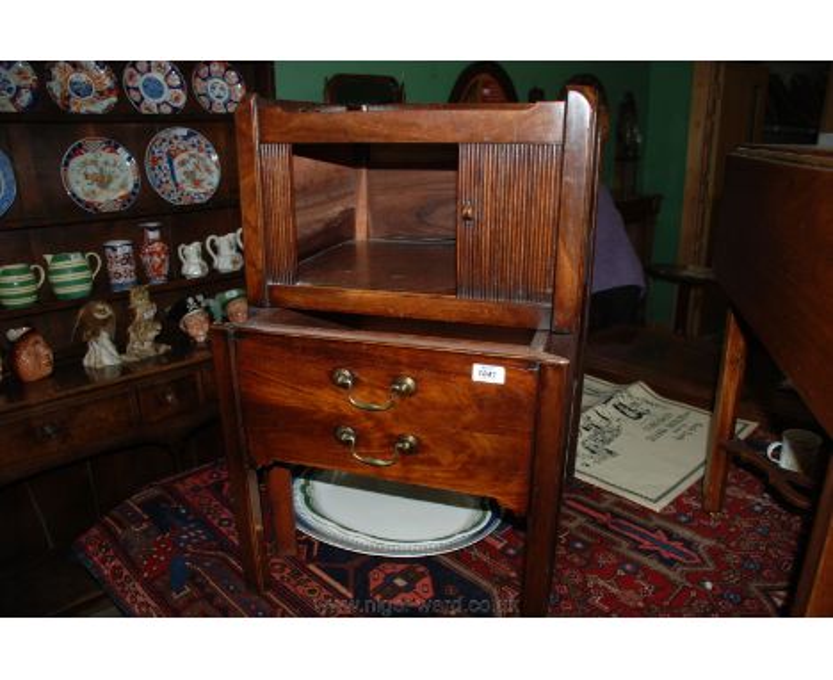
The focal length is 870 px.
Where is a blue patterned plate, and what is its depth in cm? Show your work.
Pixel: (100, 175)
Opposite edges: (66, 150), (134, 200)
Span in pixels = sqrt((134 - 66)^2 + (200 - 150)^2) = 84 px
Physical span: about 23.1 cm
Depth = focal length * physical span / span in pixels = 870 * 23.1 / 84 = 239.2 cm
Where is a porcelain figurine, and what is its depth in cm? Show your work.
Pixel: (143, 328)
Opposite edges: (141, 285), (145, 358)
Span in pixels = sqrt((145 - 141)^2 + (358 - 285)^2) = 73 px
Physical span: about 20.0 cm
Depth = focal length * physical span / span in pixels = 870 * 20.0 / 73 = 238.4 cm
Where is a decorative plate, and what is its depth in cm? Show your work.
Pixel: (388, 515)
Opposite edges: (294, 502), (493, 529)
Span in pixels = sqrt((493 - 294)^2 + (529 - 502)^2) = 201 px
Physical span: about 36.0 cm
Depth = focal length * physical span / span in pixels = 870 * 36.0 / 201 = 155.8 cm
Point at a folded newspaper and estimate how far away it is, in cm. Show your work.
Pixel: (641, 442)
Opposite edges: (581, 426), (744, 437)
Span in pixels = sqrt((744 - 581)^2 + (437 - 426)^2) = 163 px
Physical span: about 33.8 cm
Depth = focal length * physical span / span in pixels = 870 * 33.8 / 163 = 180.4 cm
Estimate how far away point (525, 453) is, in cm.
131.0
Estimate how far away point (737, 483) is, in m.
1.693
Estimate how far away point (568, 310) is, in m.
1.322
